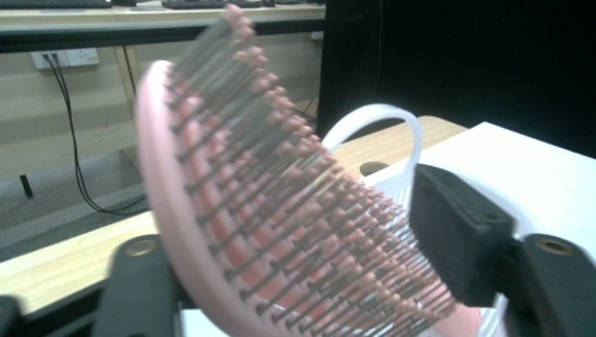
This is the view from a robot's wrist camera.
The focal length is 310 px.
[request] What's the depth to the bristles at <295, 211>?
[reply] Close to 0.071 meters.
[request] Guess how far the surface at <90, 164> is from the lens.
[reply] 1.511 meters, roughly.
[request] Guess how far the surface at <215, 208> is from the lens.
[reply] Approximately 0.058 meters.
[request] Tell me the distance between the camera and the surface at <419, 201>.
[reply] The depth is 0.096 meters.
[request] Tell me how far it is between the surface at <215, 208> and the bristles at <295, 211>.
[reply] Estimated: 0.020 meters.
